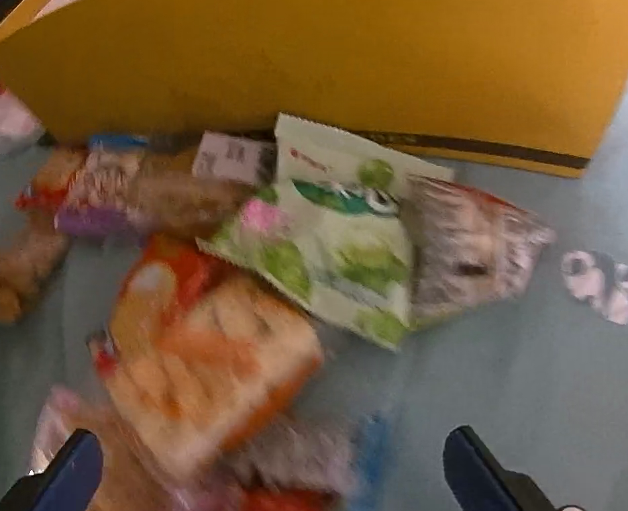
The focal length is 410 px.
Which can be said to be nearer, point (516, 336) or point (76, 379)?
point (516, 336)

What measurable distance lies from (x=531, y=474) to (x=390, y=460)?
0.06 metres

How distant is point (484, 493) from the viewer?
0.08m

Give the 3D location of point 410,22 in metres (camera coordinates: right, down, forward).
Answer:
(0.037, -0.086, 0.132)

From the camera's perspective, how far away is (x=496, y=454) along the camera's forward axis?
13.7 centimetres

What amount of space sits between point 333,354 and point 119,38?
17.2 centimetres

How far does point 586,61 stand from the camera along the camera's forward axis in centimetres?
12.0

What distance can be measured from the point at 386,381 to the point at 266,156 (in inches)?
4.59

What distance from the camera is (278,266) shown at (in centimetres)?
15.9

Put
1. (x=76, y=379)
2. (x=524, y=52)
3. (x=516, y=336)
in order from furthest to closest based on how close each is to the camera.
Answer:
(x=76, y=379) > (x=516, y=336) > (x=524, y=52)

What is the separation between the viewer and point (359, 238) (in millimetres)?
161

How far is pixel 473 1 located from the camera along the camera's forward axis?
0.380 ft

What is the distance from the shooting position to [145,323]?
0.548 ft

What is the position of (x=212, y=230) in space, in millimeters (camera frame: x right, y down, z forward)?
(-44, -12, 179)

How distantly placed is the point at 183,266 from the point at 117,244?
72mm

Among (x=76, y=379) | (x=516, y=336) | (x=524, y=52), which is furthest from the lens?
(x=76, y=379)

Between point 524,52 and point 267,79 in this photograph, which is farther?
point 267,79

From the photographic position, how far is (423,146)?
19.6 cm

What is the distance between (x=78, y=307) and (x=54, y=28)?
0.15m

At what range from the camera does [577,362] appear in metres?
0.14

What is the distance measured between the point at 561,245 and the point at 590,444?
0.293 feet

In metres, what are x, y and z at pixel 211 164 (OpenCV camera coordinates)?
(-0.047, -0.043, 0.188)
